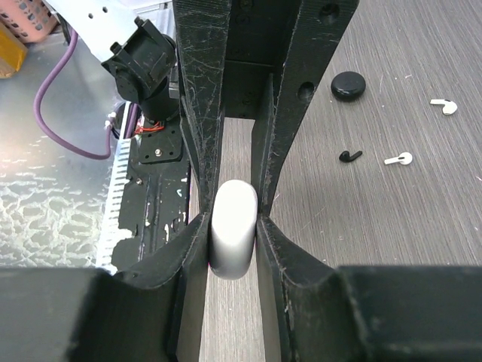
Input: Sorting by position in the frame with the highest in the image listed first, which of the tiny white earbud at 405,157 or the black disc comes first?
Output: the black disc
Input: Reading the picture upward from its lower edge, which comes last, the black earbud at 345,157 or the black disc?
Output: the black disc
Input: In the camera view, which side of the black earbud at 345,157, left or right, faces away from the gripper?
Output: right
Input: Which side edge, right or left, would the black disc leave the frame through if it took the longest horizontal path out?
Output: left
